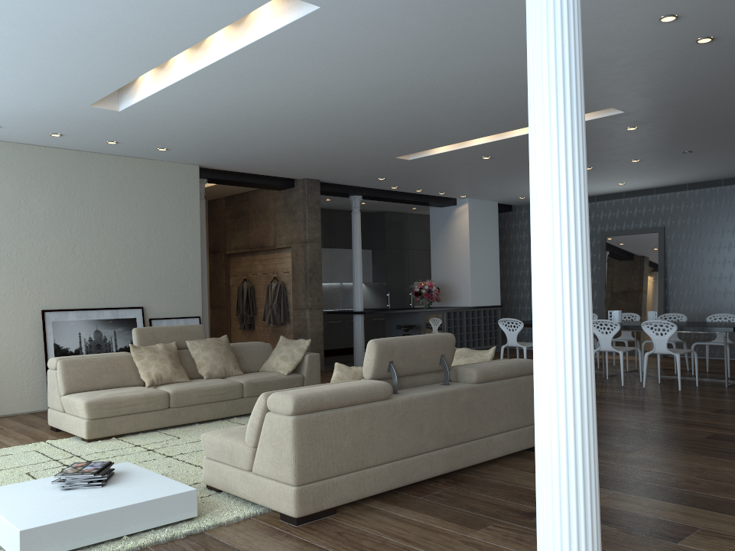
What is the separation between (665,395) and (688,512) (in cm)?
428

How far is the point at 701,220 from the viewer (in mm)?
11488

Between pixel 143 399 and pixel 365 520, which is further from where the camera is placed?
pixel 143 399

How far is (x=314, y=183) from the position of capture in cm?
1035

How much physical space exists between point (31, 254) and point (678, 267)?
10067mm

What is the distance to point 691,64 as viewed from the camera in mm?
5403

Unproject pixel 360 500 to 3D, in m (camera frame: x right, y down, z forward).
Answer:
(-0.04, 1.34, 4.03)

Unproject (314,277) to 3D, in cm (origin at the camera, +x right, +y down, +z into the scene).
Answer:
(-80, 2, 1028)

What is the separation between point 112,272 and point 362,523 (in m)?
5.65

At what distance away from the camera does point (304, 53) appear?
4951mm

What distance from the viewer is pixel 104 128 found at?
7004mm

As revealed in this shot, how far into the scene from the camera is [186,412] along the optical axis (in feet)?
20.9

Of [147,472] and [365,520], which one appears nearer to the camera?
[365,520]

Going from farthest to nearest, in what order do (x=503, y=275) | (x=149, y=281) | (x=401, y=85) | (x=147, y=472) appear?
(x=503, y=275), (x=149, y=281), (x=401, y=85), (x=147, y=472)

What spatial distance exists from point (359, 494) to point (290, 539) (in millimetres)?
594

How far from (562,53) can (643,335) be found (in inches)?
437

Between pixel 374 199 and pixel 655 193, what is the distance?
508cm

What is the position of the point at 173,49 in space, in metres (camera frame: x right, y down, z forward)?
(-1.37, -1.60, 4.82)

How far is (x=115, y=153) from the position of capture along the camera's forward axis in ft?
27.0

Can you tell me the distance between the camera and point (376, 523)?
362cm

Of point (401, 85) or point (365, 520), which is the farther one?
point (401, 85)

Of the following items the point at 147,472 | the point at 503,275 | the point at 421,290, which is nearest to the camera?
the point at 147,472

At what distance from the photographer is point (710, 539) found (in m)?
3.27
